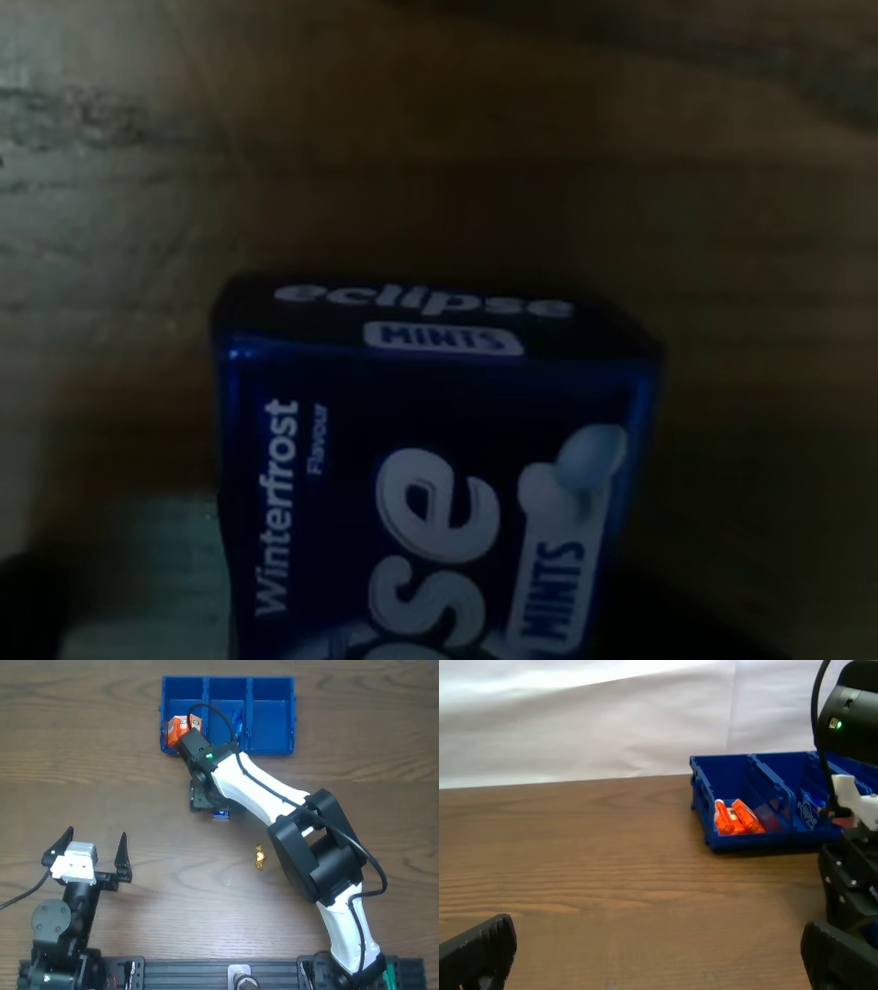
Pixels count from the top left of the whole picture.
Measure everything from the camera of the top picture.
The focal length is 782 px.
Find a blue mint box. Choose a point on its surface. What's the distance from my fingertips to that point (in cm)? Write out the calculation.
Where the fingertips would meet: at (333, 561), depth ~ 9.9 cm
Blue mint box: at (434, 508), depth ~ 6.7 cm
Ahead = object depth - fingertip depth = 6.7 - 9.9 = -3.2 cm
Right of the fingertips ~ 0.9 cm
Down from the fingertips ~ -1.4 cm
Distance = sqrt(ahead**2 + right**2 + down**2) = sqrt((-3.2)**2 + 0.9**2 + (-1.4)**2) = 3.6 cm
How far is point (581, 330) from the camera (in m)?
0.07
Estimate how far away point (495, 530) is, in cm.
6.8
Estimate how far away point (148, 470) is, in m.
0.10
